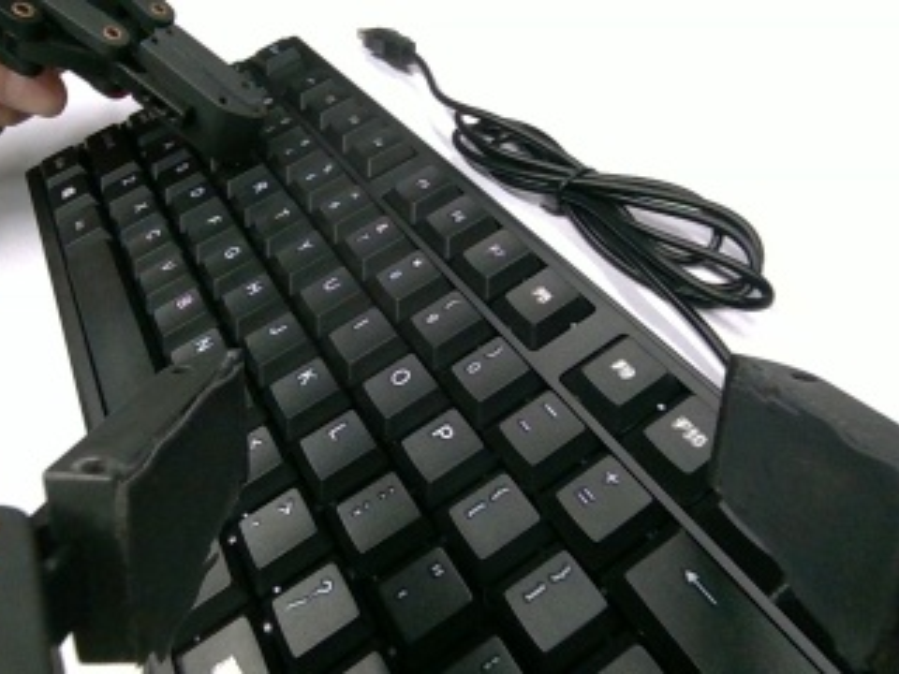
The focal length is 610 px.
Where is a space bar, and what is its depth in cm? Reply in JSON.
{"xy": [122, 366], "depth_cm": 16.8}
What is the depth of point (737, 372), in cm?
8.4
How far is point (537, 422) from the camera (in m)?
0.129
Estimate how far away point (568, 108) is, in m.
0.232
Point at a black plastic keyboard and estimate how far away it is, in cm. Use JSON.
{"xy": [478, 532], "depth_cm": 11.8}
